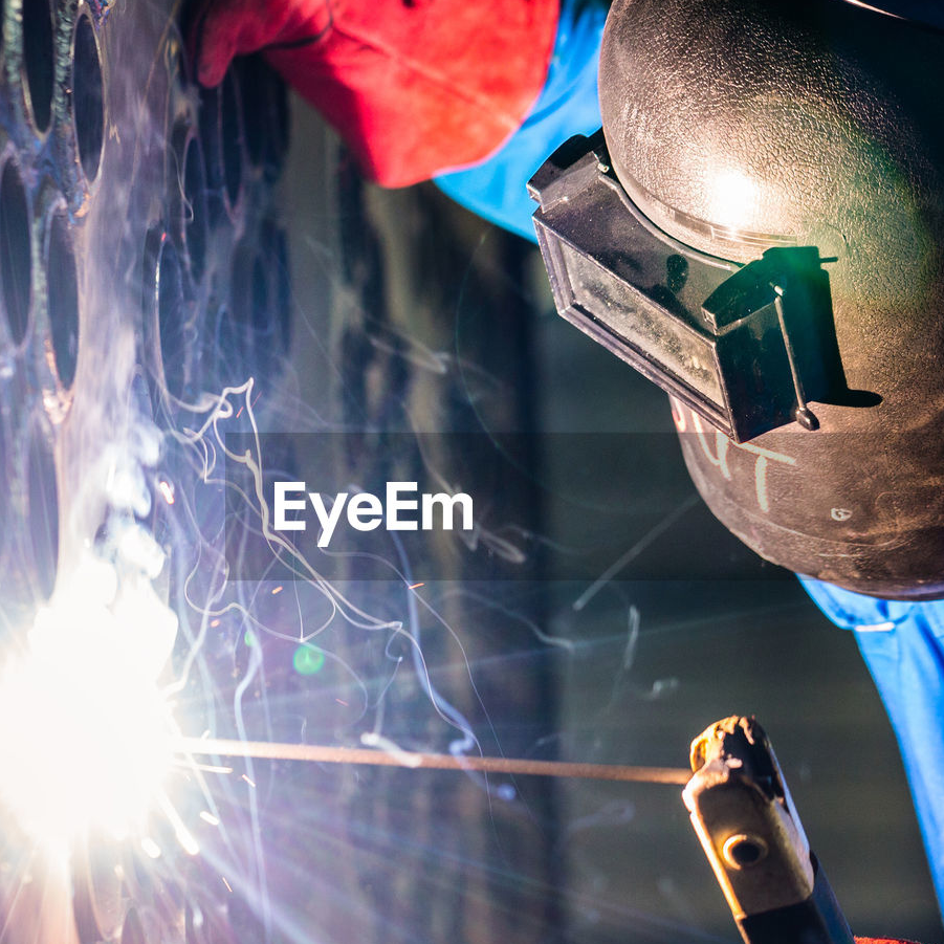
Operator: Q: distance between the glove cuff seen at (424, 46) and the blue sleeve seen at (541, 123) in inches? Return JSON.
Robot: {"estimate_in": 3.3}
